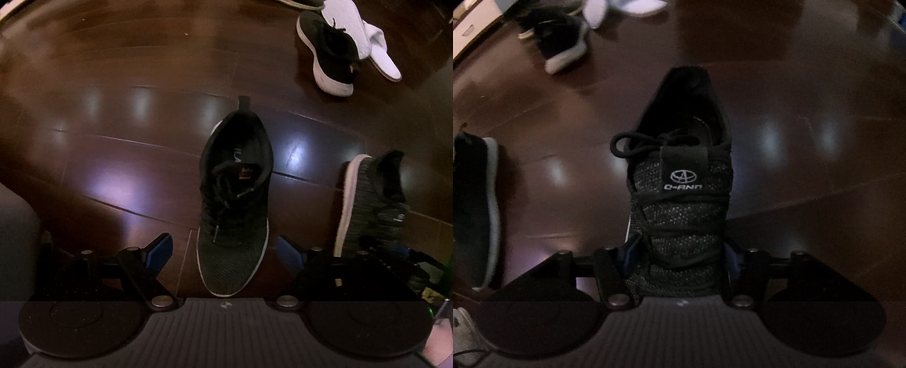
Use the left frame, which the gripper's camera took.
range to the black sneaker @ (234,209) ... 10 in
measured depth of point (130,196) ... 13 in
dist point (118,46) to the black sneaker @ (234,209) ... 18 in
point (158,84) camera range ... 14 in
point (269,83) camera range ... 14 in
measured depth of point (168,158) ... 13 in
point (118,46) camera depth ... 14 in
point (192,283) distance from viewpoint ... 12 in
